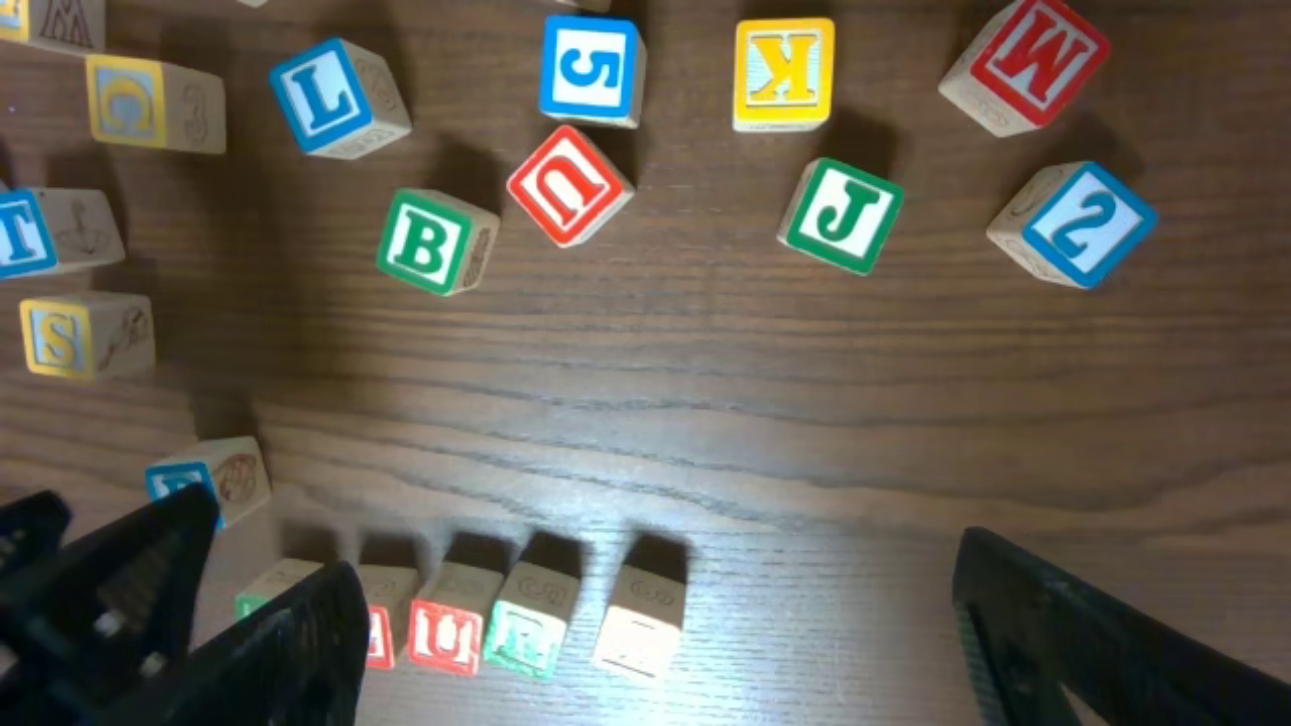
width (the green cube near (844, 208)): 3.2 cm.
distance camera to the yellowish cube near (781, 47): 20.2 cm.
